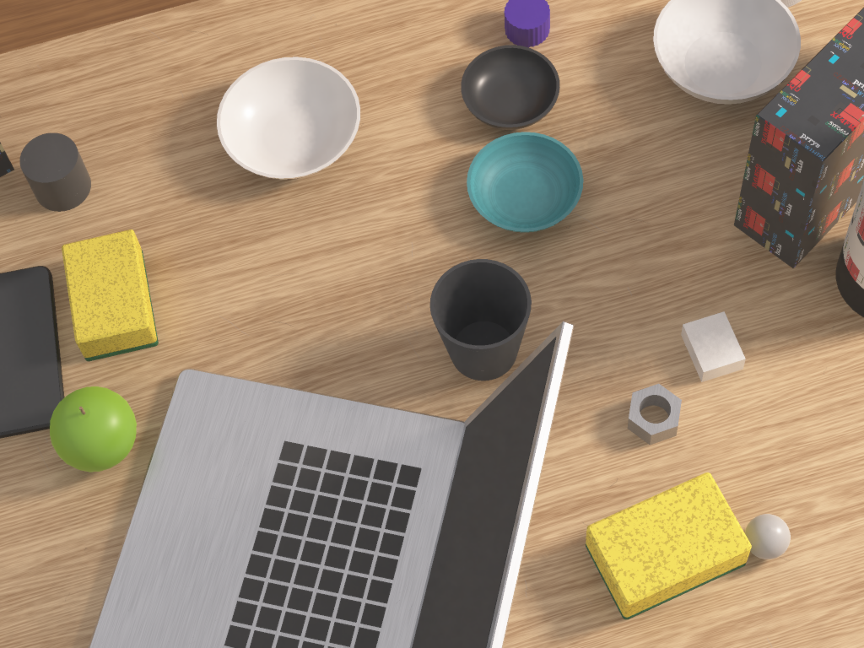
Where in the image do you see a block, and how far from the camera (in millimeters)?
(713, 347), 1349 millimeters

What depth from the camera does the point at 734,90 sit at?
4.833ft

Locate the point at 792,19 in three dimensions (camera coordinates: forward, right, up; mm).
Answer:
(1460, 309, 260)

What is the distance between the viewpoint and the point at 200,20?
1.544m

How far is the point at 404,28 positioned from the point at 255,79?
0.481 feet

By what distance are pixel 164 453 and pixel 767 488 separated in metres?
0.470

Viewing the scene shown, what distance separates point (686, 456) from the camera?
1.329 meters

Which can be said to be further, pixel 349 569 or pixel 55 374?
pixel 55 374

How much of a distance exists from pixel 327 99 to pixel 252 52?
0.093 metres

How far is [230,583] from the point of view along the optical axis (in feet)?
4.234

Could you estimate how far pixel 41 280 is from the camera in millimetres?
1423

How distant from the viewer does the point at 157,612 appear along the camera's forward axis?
1.283 m

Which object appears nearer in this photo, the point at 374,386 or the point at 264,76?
the point at 374,386

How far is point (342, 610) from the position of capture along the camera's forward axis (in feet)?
4.183

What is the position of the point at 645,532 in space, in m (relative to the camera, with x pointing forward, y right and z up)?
(1.260, 0.158, -0.154)

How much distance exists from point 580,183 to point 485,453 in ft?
0.957

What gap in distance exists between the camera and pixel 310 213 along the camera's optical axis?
144.7 centimetres

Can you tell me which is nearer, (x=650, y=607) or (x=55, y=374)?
(x=650, y=607)

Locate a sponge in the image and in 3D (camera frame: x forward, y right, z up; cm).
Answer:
(109, 295), at (138.0, -26.1, 2.3)
